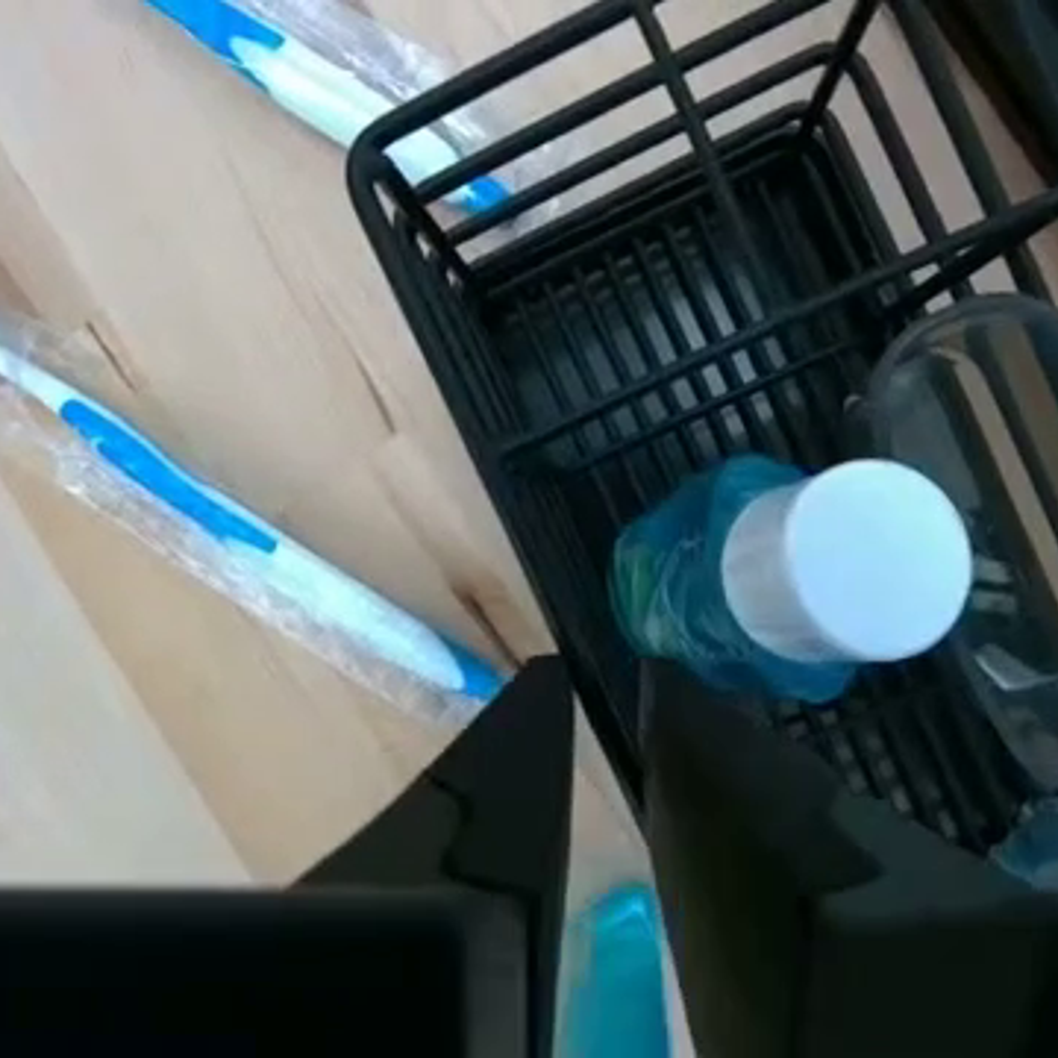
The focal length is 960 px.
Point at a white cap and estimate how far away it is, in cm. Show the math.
Pixel: (844, 545)
Edges: (724, 566), (970, 556)
Size in the image = sqrt((970 - 724)**2 + (566 - 556)**2) = 246 px
Real size ~ 2.8 cm
Depth = focal length * real size / size in the image = 960 * 2.8 / 246 = 10.9 cm
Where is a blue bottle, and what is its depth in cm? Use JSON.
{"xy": [792, 574], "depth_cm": 10.5}
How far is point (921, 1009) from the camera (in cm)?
4.6
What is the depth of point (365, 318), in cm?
21.1
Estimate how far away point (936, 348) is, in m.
0.112
